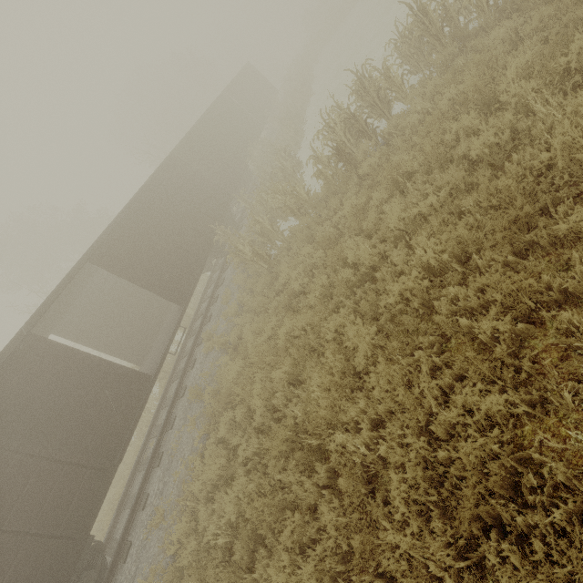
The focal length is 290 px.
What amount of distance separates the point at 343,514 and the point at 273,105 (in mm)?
31470

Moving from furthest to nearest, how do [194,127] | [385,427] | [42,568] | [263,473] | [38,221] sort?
[38,221] → [194,127] → [42,568] → [263,473] → [385,427]

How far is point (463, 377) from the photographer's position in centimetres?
361

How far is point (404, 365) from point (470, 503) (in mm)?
1719

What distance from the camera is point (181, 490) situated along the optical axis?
7.24m

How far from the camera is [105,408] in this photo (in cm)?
801

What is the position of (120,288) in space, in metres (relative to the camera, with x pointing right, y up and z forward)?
(-7.74, 0.14, 13.21)

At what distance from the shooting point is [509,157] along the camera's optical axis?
4742 millimetres

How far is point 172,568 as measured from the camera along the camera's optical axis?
19.6 feet

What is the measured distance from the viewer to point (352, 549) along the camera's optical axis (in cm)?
336

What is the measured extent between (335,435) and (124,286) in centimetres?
1256

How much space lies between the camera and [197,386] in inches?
349

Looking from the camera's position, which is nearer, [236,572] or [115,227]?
[236,572]

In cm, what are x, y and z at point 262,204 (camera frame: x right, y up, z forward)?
(-124, 375, 1258)

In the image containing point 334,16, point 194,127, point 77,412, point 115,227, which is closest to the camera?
point 77,412

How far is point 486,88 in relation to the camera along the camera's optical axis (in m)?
5.25

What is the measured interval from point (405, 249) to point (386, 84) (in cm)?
565

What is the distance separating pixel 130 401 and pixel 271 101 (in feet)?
89.4

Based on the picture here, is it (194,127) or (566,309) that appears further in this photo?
(194,127)

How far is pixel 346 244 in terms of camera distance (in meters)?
6.52

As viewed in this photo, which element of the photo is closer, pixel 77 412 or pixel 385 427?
pixel 385 427

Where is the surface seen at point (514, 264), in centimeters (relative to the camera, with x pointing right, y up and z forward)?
(281, 34, 368)
